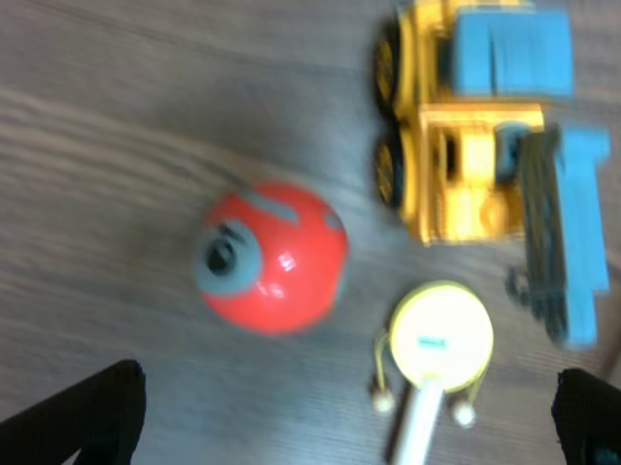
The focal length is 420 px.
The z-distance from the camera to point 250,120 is 188 mm.
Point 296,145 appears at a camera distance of 190 mm.
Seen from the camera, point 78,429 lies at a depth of 77 mm.
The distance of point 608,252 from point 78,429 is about 231 mm.
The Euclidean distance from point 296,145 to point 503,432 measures 182 mm.
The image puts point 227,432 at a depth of 205 mm.
